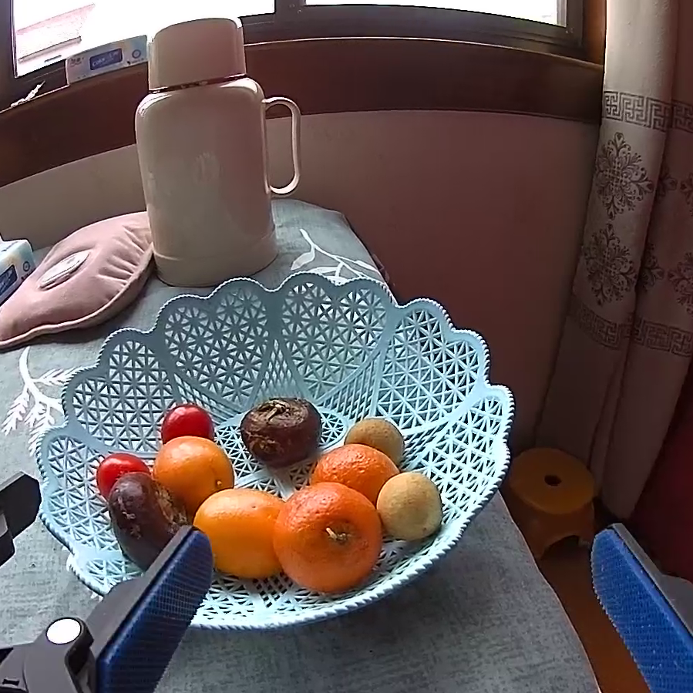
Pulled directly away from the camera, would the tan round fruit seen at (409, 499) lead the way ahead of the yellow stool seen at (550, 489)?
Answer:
no
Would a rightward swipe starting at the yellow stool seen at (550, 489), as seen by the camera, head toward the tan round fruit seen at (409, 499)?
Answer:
no
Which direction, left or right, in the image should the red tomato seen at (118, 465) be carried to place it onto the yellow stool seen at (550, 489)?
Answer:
right
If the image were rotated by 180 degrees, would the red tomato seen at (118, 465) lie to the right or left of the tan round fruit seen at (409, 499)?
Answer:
right
